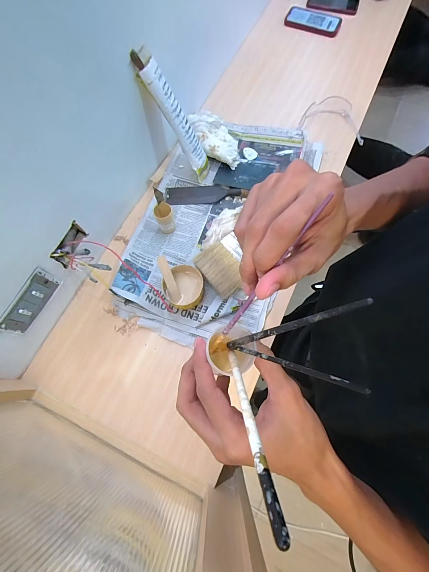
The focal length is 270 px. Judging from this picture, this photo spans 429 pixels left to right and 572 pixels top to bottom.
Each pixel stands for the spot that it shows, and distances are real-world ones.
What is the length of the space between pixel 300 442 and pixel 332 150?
0.670 m

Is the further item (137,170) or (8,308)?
(137,170)

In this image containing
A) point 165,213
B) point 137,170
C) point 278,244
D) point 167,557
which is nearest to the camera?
point 278,244

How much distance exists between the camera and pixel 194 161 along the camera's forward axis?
616 millimetres

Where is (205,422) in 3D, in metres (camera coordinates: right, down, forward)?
(-0.007, 0.112, 0.221)

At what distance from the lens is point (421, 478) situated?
0.218m

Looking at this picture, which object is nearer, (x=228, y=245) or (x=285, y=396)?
(x=285, y=396)

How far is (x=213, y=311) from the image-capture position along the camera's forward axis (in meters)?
0.543

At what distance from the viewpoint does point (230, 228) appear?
60.8 centimetres

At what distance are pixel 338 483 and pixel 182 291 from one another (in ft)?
1.366

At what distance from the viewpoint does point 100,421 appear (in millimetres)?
502

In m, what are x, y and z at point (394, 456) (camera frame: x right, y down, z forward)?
(0.165, 0.156, 0.247)

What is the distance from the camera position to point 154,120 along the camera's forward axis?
2.021 feet

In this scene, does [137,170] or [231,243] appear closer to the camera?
[231,243]

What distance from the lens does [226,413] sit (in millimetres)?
204

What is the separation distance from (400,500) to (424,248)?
0.219 metres

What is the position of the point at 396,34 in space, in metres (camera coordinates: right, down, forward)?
(0.587, -0.810, 0.867)

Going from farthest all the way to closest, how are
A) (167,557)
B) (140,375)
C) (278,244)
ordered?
(140,375)
(167,557)
(278,244)

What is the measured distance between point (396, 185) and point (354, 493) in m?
0.290

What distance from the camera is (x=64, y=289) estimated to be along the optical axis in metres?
0.540

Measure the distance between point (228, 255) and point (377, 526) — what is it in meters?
0.441

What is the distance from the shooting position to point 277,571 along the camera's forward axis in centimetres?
107.2

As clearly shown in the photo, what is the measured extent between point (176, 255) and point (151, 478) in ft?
1.394
